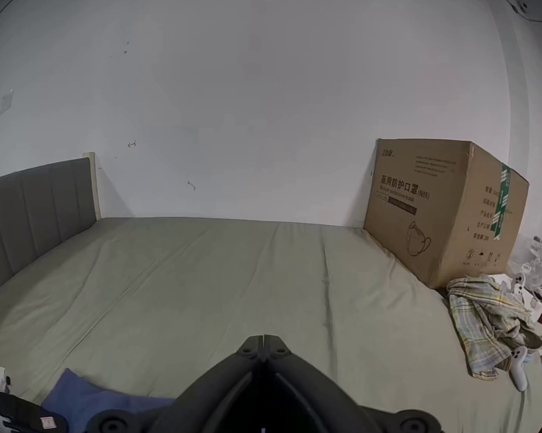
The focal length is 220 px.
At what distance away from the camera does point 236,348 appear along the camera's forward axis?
13.30 inches

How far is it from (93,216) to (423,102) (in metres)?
1.939

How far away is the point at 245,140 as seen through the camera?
99.8 cm

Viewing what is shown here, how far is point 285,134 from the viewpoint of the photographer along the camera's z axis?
3.297 ft

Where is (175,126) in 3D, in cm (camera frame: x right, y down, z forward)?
(-45.3, -44.8, 94.5)

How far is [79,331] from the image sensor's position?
0.288 m

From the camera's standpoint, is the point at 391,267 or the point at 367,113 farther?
the point at 367,113

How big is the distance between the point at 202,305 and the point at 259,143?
0.790 m

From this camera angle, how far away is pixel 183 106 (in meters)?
0.922

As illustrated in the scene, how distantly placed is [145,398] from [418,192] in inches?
38.34

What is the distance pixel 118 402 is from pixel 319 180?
1.101 m

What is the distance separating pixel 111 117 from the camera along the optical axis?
2.894 ft

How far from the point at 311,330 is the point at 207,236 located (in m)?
0.567

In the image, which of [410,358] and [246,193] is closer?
[410,358]

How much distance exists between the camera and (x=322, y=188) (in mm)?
1093

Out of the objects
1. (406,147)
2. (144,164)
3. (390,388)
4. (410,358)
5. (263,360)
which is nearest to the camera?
(263,360)

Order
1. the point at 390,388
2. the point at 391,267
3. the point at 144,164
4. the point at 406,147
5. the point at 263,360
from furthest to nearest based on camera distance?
the point at 144,164, the point at 406,147, the point at 391,267, the point at 390,388, the point at 263,360

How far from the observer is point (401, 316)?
44.6 cm

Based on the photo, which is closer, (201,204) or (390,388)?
(390,388)

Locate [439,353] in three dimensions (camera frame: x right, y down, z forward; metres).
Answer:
(0.377, 0.280, 0.318)

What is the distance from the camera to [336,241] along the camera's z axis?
89.3cm

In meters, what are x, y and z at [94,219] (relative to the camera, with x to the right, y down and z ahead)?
(-0.957, -0.016, 0.944)

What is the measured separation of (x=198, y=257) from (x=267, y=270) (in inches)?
8.83
